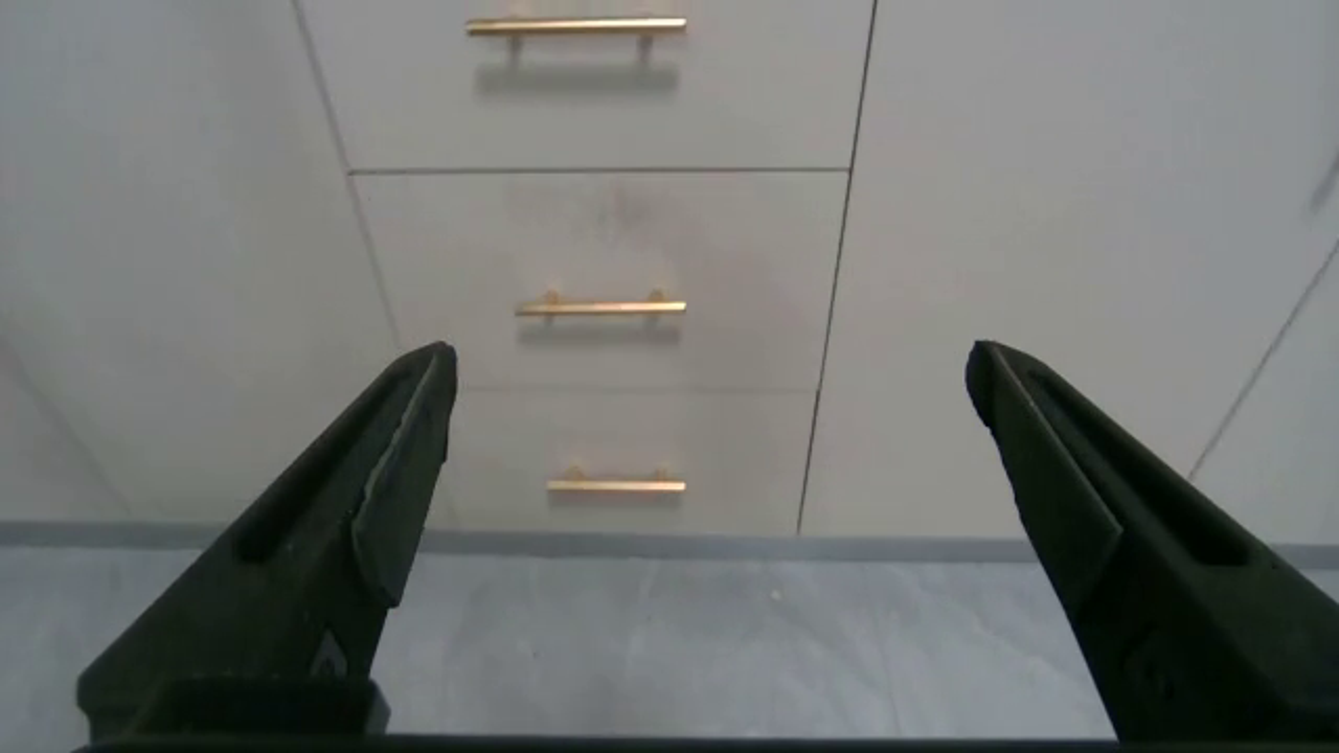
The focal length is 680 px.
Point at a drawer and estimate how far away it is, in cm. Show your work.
Location: (727, 95)
Edge pixels: (327, 84), (860, 84)
Span in pixels = 860 - 327 = 533 px
Real span ~ 40.1 cm
Depth = focal length * real span / span in pixels = 680 * 40.1 / 533 = 51.2 cm
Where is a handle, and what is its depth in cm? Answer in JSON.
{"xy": [551, 306], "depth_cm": 61.9}
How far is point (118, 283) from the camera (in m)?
0.629
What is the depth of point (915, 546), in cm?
87.9
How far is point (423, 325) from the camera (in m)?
0.650
